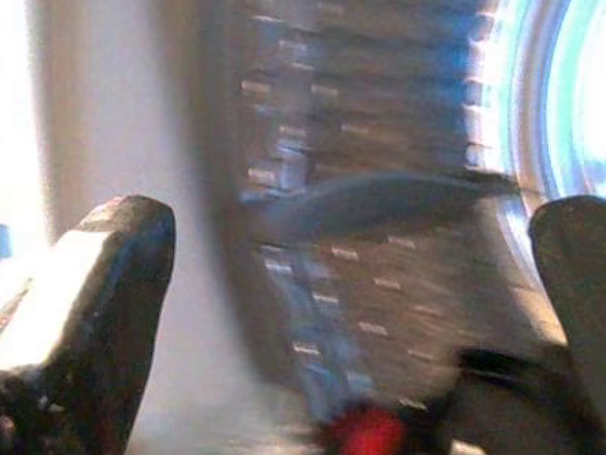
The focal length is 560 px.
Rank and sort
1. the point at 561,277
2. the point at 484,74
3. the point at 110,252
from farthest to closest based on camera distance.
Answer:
1. the point at 484,74
2. the point at 561,277
3. the point at 110,252

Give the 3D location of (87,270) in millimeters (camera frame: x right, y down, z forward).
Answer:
(-26, 5, 66)

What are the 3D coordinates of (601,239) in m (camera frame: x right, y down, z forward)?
(0.043, 0.002, 0.082)

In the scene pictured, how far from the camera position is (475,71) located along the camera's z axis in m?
0.53

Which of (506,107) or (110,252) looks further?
(506,107)

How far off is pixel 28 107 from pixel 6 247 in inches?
2.13

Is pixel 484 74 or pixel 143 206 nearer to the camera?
pixel 143 206

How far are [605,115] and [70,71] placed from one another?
0.52 m

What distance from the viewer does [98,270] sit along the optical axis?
0.07 metres

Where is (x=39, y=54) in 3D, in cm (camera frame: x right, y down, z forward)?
(-10.1, -6.6, 20.6)

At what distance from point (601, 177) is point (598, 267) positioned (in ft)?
1.81

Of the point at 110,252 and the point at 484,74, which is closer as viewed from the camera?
the point at 110,252

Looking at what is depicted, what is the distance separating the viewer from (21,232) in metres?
0.21

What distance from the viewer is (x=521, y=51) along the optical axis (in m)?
0.54

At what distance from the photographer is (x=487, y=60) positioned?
0.53 meters

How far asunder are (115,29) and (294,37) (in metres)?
0.16

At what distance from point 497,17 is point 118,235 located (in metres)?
0.53

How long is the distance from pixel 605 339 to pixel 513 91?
512mm

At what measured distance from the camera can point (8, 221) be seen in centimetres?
20.5

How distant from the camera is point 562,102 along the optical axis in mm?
553

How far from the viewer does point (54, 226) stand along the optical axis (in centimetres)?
21.5

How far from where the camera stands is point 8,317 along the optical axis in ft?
0.20

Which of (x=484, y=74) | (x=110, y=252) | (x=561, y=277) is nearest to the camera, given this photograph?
(x=110, y=252)
